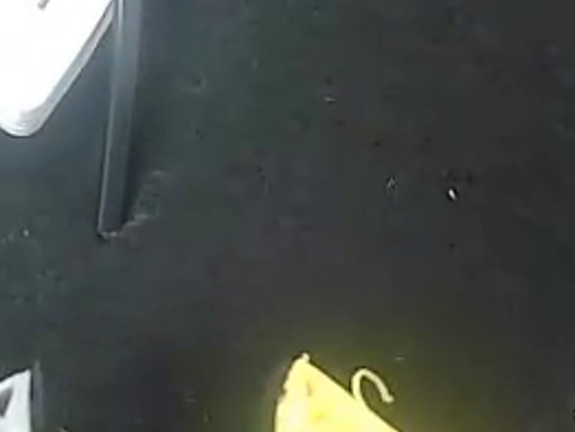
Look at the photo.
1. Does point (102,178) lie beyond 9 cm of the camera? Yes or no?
yes
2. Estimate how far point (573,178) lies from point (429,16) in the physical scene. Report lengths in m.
0.040 m
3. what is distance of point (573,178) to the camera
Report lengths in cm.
19.3 cm
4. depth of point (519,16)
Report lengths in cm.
19.6 cm
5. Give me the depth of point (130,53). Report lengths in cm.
15.3 cm
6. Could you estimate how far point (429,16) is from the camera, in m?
0.191 m
